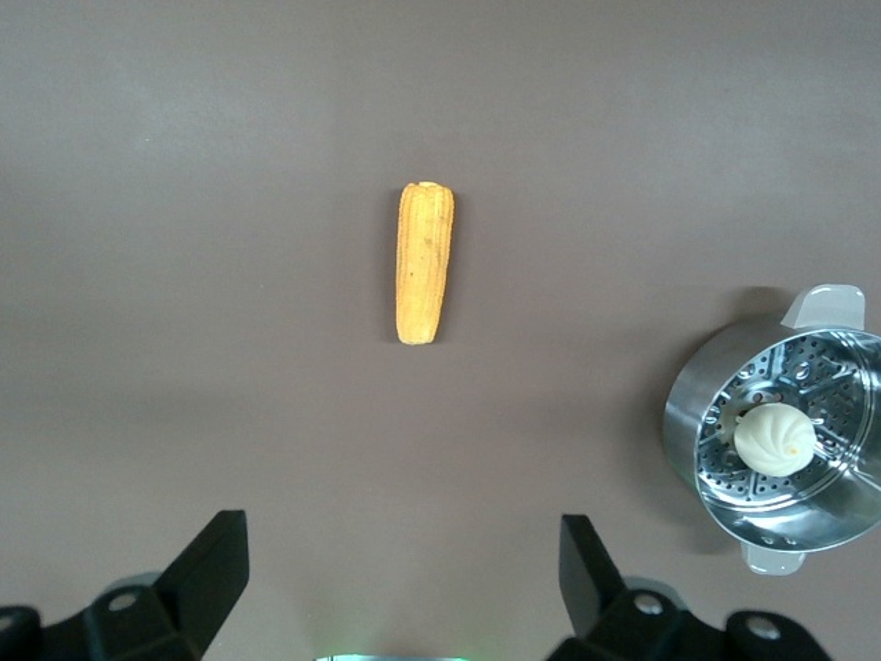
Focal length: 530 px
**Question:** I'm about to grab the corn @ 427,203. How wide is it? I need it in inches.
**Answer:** 1.9in

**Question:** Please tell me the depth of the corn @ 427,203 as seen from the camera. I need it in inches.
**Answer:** 19.3in

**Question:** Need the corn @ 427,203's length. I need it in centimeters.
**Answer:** 15.3cm

